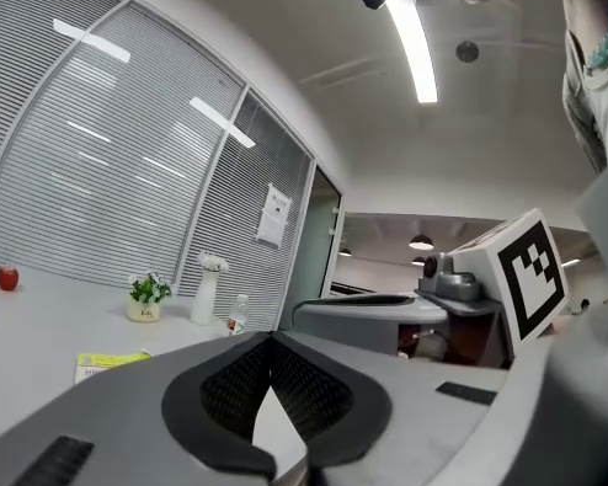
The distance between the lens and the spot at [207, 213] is 110 cm.
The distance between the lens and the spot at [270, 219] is 159 cm.
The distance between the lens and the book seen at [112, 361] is 24 cm.
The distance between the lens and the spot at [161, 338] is 44 cm.
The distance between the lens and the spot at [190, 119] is 90 cm.
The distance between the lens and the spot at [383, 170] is 282 cm.
